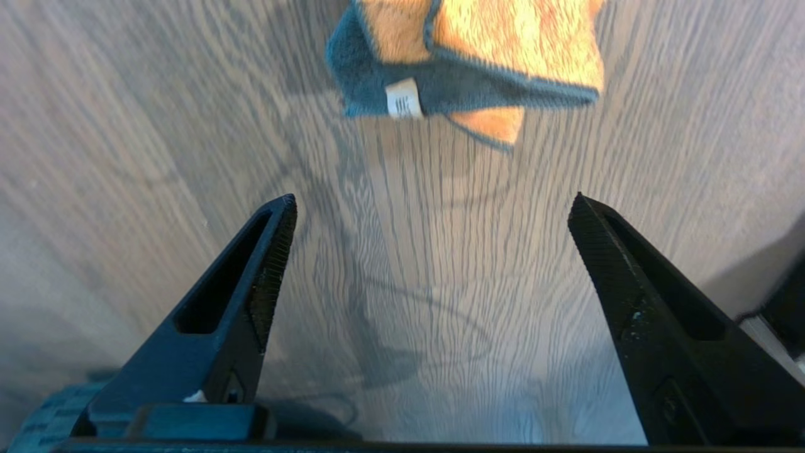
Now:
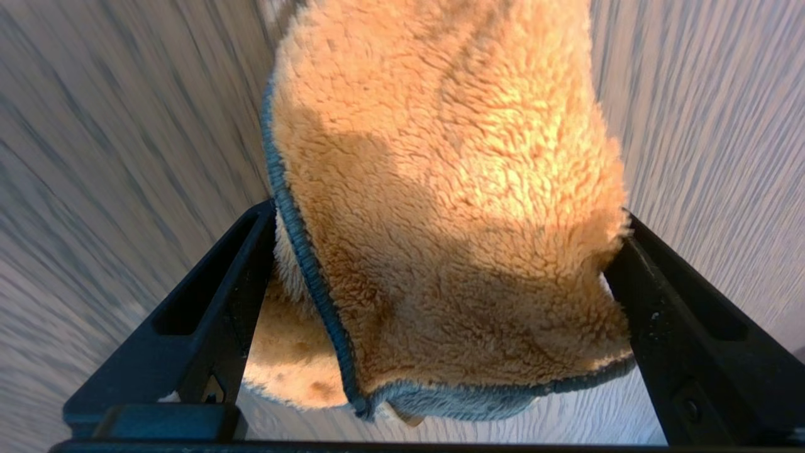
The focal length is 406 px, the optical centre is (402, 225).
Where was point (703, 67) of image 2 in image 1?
out of view
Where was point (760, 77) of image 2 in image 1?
out of view
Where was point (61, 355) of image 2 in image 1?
[274, 80]
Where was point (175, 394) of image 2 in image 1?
on the gripper
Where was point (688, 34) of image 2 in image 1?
out of view
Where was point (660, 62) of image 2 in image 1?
out of view
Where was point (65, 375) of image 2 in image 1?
[270, 98]
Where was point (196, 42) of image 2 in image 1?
out of view
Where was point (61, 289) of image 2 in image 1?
[296, 23]
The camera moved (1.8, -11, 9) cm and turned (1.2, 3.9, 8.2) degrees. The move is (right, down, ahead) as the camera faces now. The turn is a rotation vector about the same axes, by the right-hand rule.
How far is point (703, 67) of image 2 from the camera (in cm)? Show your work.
Same point in image 1: out of view, so can't triangulate
Depth: about 12.0 cm
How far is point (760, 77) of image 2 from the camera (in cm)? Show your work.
Same point in image 1: out of view, so can't triangulate
Depth: about 12.8 cm
